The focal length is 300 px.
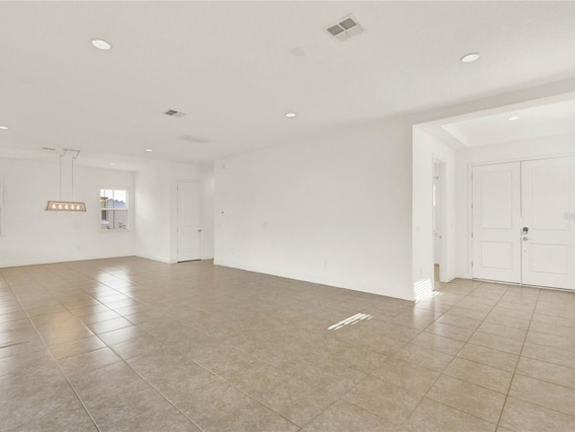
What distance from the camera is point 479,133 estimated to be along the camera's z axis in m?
5.78

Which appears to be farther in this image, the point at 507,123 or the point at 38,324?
the point at 507,123

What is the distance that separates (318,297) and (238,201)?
350 cm

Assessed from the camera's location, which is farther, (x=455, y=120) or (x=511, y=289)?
(x=511, y=289)

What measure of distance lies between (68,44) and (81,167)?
7518 mm

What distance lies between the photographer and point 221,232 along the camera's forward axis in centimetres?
791

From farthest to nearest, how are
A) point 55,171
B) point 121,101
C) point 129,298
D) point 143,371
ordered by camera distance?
1. point 55,171
2. point 129,298
3. point 121,101
4. point 143,371

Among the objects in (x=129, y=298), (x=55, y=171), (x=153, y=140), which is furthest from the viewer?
(x=55, y=171)

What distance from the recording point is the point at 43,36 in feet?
7.97

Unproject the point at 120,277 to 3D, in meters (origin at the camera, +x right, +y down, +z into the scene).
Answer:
(-3.59, 1.32, 6.36)

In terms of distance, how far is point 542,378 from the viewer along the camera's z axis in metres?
2.55

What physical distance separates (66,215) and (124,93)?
678 cm

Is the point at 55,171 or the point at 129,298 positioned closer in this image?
the point at 129,298

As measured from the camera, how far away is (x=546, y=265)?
5569 mm

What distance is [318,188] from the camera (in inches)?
228

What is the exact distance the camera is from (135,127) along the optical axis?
503 cm

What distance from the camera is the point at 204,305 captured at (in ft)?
14.4

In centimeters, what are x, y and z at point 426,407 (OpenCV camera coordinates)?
(96, 132, 213)

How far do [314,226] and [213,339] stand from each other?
3.17 m

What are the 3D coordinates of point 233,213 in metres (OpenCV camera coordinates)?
(-1.37, -0.06, 7.56)

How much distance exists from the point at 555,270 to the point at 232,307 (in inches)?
221

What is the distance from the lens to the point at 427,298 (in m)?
4.90

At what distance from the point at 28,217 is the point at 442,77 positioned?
9.93 meters
